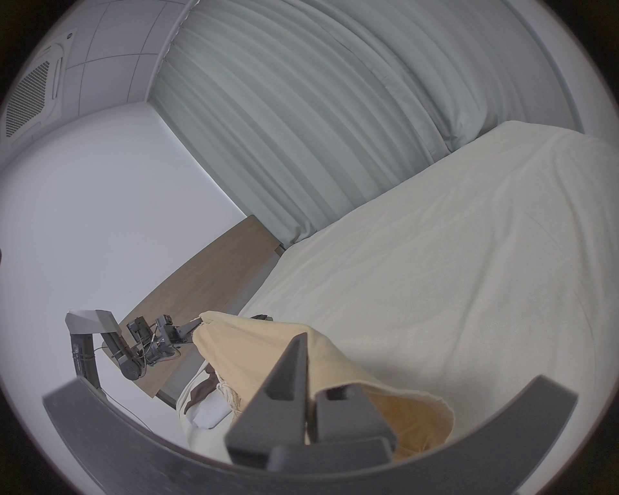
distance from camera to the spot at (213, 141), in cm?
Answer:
117.0 cm
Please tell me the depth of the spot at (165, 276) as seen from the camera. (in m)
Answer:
0.867 m
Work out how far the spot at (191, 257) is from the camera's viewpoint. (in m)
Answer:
1.050 m
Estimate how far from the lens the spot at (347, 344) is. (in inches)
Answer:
12.7 in
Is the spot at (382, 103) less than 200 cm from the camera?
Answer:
yes
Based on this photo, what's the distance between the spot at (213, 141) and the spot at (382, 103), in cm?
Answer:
132.8 cm
